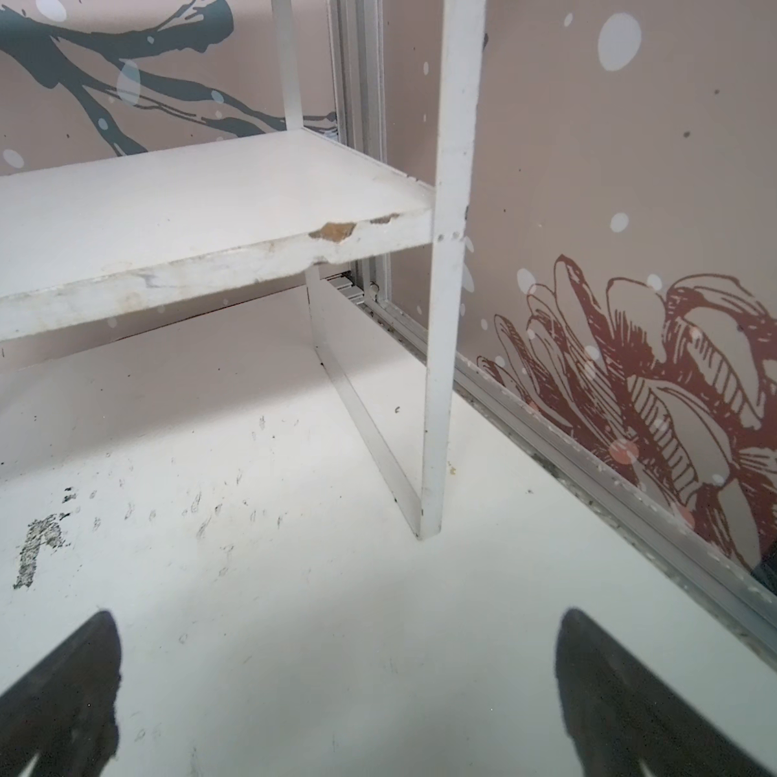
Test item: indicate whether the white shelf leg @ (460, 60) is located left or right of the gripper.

Right

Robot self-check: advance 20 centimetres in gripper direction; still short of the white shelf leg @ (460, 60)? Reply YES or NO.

NO

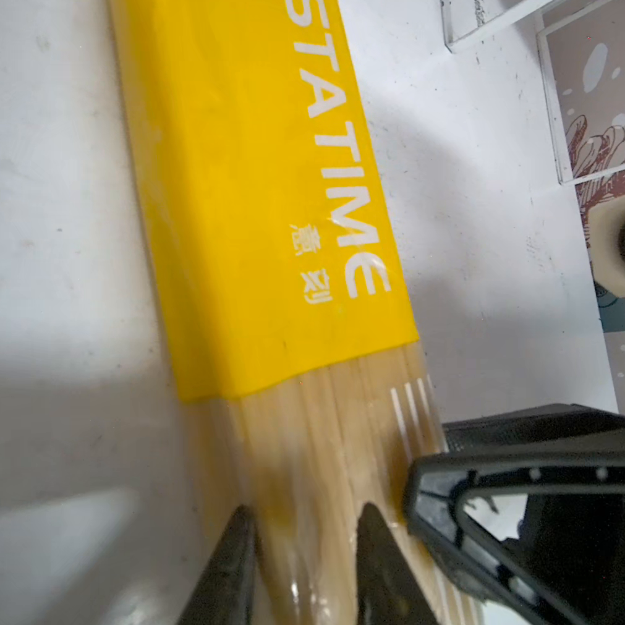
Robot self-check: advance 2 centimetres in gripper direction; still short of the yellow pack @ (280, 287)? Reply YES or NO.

YES

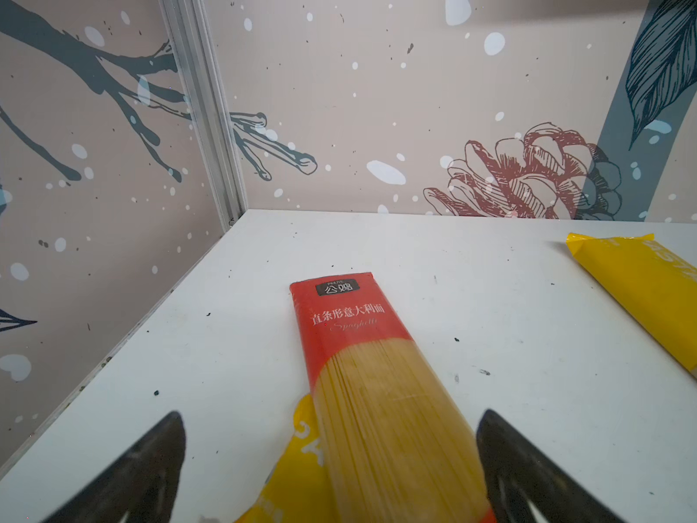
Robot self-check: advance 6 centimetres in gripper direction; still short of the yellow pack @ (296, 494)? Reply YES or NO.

NO

